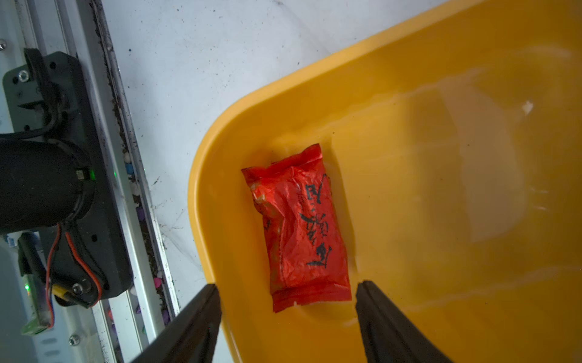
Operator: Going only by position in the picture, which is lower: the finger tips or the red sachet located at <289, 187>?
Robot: the finger tips
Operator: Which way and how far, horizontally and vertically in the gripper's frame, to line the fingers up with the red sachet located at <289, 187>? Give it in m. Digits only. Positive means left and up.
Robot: (-0.001, 0.024)
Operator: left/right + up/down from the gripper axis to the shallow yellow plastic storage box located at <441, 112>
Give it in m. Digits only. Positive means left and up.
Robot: (-0.104, 0.063)
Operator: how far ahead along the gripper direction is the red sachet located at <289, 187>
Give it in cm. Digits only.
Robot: 5.2
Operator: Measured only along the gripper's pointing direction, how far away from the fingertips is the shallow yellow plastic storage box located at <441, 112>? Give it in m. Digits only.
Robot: 0.080
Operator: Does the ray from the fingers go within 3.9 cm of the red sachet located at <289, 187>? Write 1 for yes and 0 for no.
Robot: 1
